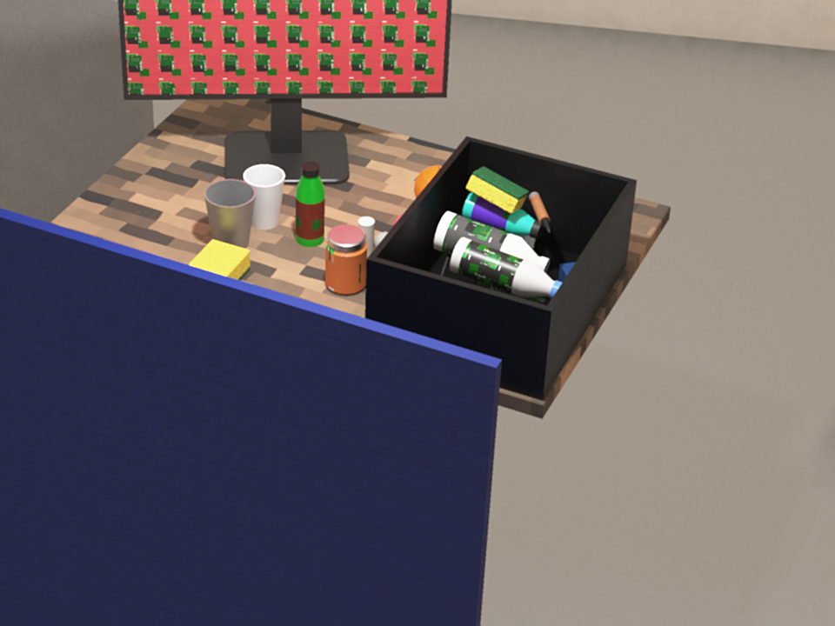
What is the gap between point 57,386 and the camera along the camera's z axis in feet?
9.891

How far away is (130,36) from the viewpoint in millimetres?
3320

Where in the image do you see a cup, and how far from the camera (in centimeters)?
[230, 210], 319.2 centimeters

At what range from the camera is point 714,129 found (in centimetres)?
508.2

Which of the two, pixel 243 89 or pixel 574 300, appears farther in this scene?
pixel 243 89

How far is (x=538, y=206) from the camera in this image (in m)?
3.178

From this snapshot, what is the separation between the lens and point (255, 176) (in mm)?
3308

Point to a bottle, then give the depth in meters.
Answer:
[501,217], 3.172 meters

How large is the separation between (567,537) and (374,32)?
1.095 meters

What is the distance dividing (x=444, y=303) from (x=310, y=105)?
2241 millimetres

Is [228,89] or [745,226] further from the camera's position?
[745,226]

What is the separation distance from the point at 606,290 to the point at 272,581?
2.347 ft

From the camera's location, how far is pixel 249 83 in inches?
133.53

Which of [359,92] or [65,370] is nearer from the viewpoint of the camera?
[65,370]

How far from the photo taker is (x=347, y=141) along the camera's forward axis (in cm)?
355.4

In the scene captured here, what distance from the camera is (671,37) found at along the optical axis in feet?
17.959

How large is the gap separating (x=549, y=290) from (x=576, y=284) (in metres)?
0.045

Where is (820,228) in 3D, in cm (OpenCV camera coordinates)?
(97.7, -20.6, 472.6)

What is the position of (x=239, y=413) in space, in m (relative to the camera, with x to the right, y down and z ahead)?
(-0.263, 0.148, 2.877)
